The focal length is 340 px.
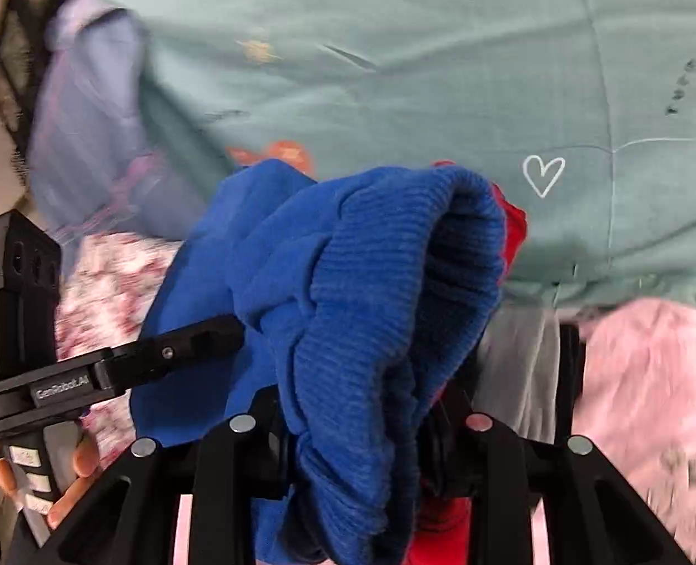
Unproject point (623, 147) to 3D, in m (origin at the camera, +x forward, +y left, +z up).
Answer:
(0.214, -0.246, 0.121)

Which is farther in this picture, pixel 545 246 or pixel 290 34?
pixel 545 246

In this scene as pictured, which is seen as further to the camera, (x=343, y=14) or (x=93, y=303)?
(x=93, y=303)

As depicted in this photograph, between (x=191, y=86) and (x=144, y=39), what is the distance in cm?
11.1

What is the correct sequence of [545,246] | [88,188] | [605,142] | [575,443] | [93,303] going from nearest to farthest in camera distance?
[575,443]
[605,142]
[545,246]
[93,303]
[88,188]

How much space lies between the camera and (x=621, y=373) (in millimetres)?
264

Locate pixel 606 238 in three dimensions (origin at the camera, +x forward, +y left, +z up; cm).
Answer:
(28.4, -27.4, 4.5)

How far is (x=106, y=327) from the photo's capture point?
53.3 centimetres

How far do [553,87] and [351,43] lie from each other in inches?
7.11

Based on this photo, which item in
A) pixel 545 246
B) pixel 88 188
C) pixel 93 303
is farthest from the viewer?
pixel 88 188

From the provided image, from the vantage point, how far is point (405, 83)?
0.271m

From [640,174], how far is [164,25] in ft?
1.789

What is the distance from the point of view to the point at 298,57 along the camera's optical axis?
27.7cm

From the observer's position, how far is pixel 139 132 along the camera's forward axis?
46.6 centimetres

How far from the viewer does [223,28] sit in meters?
0.269

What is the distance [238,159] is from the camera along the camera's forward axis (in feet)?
1.469

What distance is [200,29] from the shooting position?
0.275m

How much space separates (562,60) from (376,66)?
0.541ft

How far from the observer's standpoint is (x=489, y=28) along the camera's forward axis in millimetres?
195

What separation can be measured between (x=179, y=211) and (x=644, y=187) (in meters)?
0.700

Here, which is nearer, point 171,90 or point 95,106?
point 171,90

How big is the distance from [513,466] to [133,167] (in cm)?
73.9

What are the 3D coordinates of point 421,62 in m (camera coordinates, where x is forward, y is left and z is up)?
(0.246, -0.061, 0.190)
